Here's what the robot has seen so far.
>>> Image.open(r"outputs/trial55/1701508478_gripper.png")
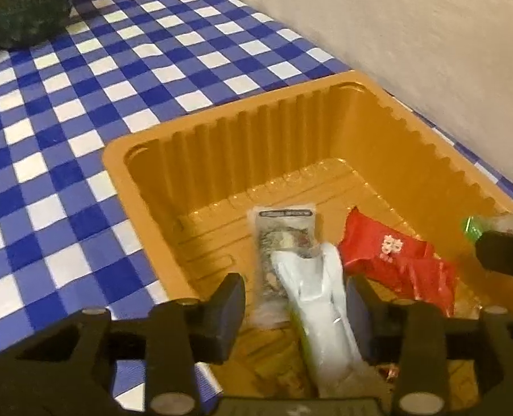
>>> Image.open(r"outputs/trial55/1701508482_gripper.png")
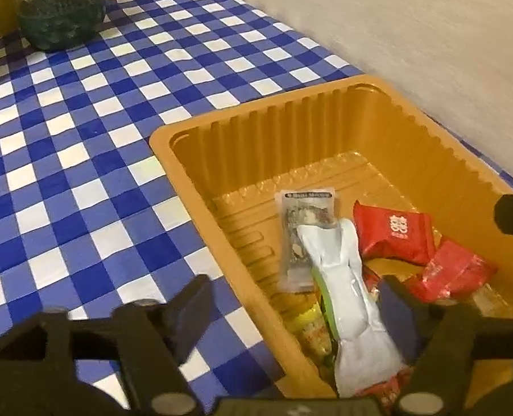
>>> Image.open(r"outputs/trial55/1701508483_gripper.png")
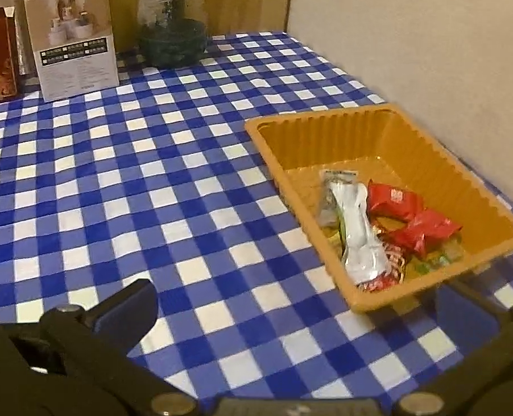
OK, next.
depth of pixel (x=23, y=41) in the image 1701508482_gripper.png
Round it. Around 0.50 m
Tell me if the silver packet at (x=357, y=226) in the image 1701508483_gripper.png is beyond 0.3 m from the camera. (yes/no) Yes
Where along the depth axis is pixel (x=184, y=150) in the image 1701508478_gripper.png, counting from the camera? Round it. Around 0.27 m
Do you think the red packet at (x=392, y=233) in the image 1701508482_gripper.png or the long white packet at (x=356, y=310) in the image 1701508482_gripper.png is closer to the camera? The long white packet
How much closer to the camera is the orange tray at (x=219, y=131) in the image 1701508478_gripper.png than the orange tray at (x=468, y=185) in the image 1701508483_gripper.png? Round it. 0.14 m
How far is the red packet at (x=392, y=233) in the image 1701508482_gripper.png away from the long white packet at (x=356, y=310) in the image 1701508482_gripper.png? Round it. Around 0.08 m
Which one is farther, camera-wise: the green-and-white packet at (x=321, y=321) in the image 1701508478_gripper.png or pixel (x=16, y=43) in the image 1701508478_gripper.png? Pixel (x=16, y=43) in the image 1701508478_gripper.png
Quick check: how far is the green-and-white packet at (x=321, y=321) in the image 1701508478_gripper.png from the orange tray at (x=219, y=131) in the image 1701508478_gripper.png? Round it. Around 0.14 m
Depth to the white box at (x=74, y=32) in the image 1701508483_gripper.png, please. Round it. Around 0.56 m
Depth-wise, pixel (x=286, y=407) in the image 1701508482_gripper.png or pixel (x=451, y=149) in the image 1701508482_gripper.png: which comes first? Pixel (x=286, y=407) in the image 1701508482_gripper.png
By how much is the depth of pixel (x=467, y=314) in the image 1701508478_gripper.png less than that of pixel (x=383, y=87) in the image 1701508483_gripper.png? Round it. 0.41 m
